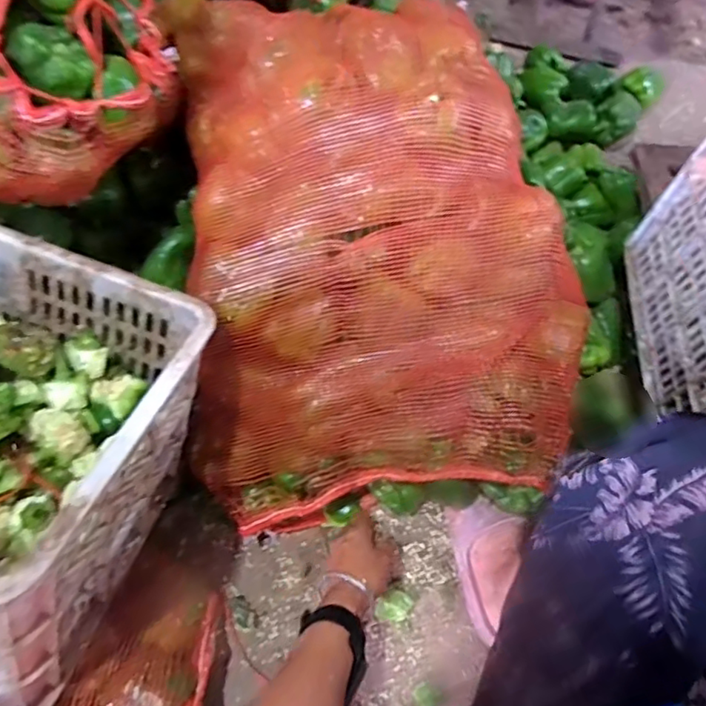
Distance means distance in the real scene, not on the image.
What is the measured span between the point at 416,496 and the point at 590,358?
35.5 cm

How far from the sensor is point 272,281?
656 mm

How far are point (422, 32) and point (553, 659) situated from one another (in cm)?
71.2

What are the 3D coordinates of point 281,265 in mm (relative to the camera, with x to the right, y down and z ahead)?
(-81, -101, 653)

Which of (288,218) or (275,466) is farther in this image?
(275,466)

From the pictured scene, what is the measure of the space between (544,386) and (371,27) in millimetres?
510

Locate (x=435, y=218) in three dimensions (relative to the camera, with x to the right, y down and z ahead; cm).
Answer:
(10.1, -16.5, 68.7)

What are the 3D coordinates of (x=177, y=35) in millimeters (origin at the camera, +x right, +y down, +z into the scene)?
(-242, -438, 784)

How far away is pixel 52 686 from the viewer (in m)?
0.562

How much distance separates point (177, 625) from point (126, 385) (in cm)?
28.4

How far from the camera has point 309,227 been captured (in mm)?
649

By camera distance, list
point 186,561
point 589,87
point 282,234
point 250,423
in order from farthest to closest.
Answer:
point 589,87, point 186,561, point 250,423, point 282,234

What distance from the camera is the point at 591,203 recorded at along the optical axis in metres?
0.995

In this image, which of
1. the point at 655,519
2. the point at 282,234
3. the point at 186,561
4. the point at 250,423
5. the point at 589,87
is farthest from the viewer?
the point at 589,87

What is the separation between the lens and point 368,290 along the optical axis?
68.0 cm

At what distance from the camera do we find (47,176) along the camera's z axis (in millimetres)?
639

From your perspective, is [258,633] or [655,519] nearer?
[655,519]

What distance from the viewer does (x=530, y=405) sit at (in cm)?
71.1

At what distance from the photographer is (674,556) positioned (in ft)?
1.120

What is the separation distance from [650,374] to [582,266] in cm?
20.0

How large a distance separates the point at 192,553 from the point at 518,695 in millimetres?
551

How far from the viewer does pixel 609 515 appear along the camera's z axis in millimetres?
380

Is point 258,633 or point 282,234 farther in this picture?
point 258,633
